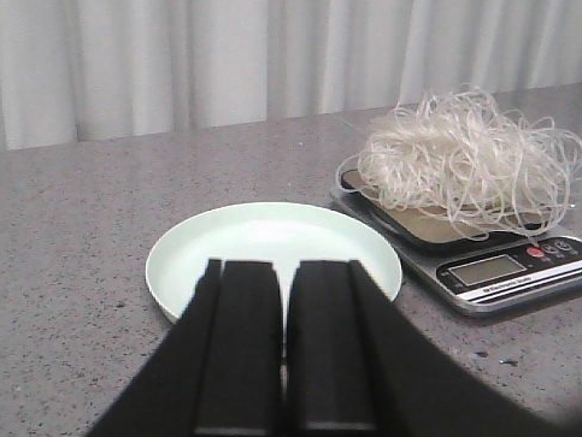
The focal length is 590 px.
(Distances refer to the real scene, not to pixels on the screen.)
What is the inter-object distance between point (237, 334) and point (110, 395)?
11.21 inches

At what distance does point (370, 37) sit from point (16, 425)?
68.0 cm

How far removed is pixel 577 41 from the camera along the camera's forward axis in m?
1.00

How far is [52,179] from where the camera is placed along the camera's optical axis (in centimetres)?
60.1

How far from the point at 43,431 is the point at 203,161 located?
377 millimetres

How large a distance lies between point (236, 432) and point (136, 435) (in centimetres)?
1.2

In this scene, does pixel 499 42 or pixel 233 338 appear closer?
pixel 233 338

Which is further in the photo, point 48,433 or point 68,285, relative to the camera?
point 68,285

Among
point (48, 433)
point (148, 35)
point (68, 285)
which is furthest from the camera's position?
point (148, 35)

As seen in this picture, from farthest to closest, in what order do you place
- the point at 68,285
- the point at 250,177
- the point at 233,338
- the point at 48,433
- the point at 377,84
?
1. the point at 377,84
2. the point at 250,177
3. the point at 68,285
4. the point at 48,433
5. the point at 233,338

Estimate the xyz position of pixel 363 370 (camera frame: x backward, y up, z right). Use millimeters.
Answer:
(-86, -21, 10)

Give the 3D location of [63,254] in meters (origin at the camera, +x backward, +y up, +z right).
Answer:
(-0.475, -0.028, -0.181)

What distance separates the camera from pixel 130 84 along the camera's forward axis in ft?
2.32

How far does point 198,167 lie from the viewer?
63.8 centimetres

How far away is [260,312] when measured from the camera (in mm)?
96

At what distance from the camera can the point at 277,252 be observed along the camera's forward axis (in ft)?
1.57

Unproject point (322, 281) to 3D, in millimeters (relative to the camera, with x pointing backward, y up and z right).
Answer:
(-108, -11, 6)

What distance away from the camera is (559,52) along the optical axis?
3.273ft

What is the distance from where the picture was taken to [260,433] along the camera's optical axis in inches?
2.87

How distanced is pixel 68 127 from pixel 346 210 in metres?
0.37

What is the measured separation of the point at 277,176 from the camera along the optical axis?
2.050 ft

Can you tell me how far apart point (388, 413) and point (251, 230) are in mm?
431
